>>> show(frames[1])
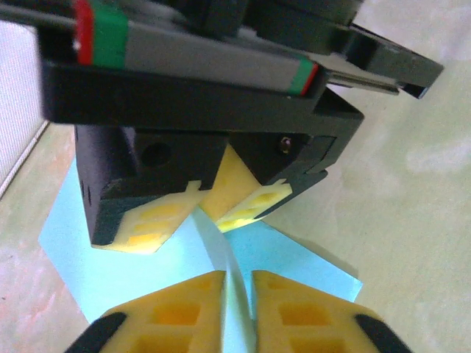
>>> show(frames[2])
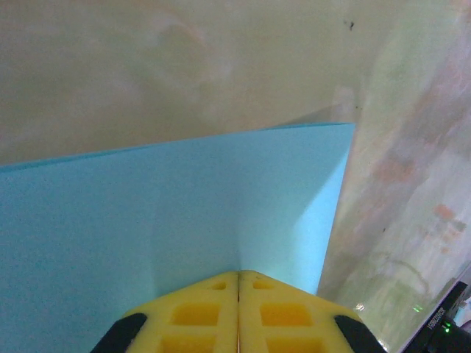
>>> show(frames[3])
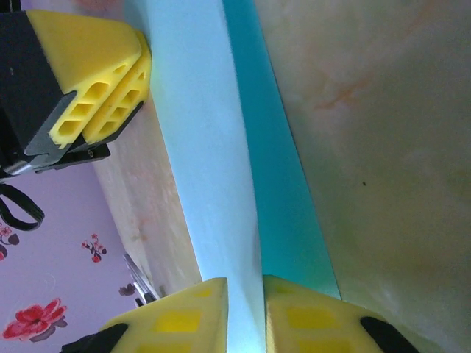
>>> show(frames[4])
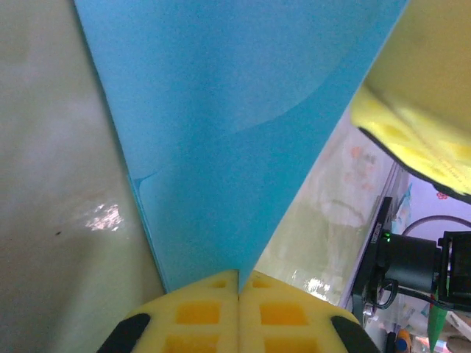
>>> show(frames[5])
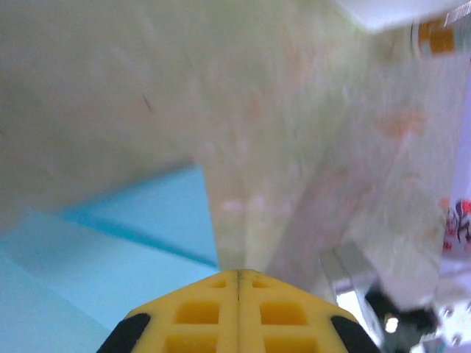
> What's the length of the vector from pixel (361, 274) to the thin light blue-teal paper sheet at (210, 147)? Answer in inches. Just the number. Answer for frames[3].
2.8
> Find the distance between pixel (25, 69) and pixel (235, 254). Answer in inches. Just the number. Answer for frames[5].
5.3
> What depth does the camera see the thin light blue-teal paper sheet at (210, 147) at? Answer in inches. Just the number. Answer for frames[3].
4.6
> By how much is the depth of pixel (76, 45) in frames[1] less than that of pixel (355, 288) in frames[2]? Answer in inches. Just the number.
5.1
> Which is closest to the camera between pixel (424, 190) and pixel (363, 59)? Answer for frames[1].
pixel (363, 59)
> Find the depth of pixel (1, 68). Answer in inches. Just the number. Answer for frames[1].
8.7
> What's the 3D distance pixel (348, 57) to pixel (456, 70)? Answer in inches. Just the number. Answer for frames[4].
0.8
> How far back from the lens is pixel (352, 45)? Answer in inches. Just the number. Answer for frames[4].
2.3
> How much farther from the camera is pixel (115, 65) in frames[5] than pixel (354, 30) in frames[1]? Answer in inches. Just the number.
2.1
